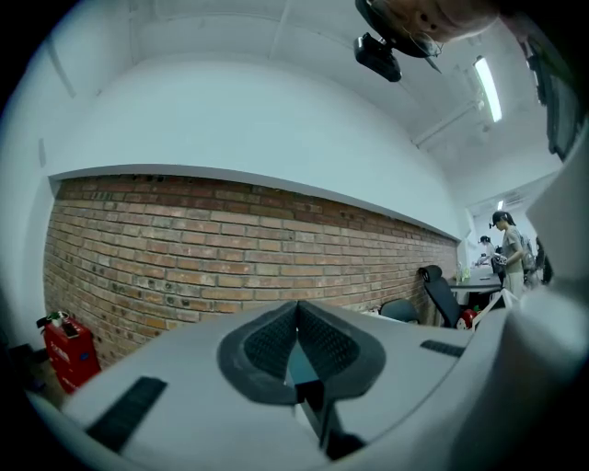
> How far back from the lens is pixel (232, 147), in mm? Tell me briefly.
It's roughly 532 mm from the lens.
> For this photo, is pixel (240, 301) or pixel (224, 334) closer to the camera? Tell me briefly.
The nearer one is pixel (224, 334).
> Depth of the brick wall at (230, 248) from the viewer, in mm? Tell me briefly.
Roughly 588 mm from the viewpoint.
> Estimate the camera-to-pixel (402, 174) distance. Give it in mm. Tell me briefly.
It's 1027 mm away.
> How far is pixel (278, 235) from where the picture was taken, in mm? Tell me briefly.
676 mm from the camera.
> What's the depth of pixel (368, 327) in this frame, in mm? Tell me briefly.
Its depth is about 64 mm.
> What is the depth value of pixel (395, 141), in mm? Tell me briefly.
About 1173 mm.
